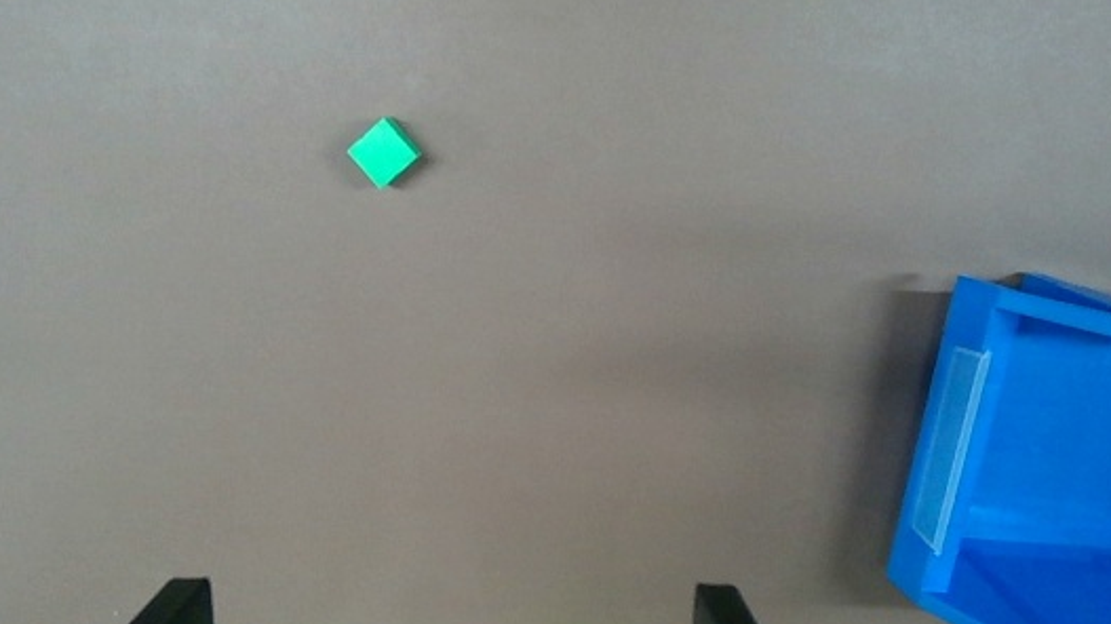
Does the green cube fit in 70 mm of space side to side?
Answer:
Yes.
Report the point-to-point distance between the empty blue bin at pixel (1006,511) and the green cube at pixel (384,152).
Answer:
~560 mm.
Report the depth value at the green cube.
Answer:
~554 mm.
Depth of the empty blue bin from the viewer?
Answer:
~650 mm.
